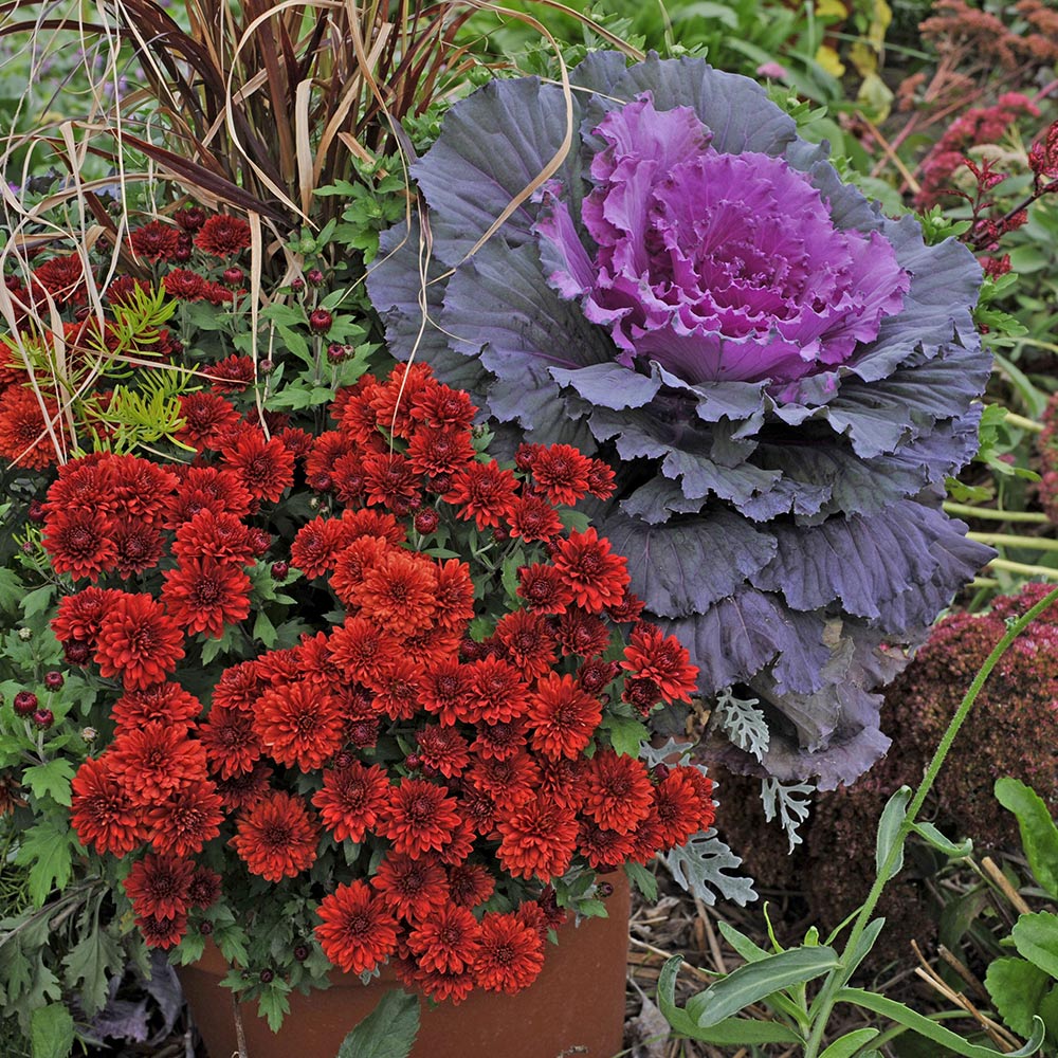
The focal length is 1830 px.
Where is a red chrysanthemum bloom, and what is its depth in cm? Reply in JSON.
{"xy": [157, 762], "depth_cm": 84.9}
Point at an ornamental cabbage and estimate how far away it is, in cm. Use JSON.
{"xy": [712, 370], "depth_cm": 104.9}
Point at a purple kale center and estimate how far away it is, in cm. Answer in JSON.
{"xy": [714, 258], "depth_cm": 107.8}
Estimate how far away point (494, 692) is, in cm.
88.8
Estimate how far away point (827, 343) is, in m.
1.065
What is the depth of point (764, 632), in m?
0.981
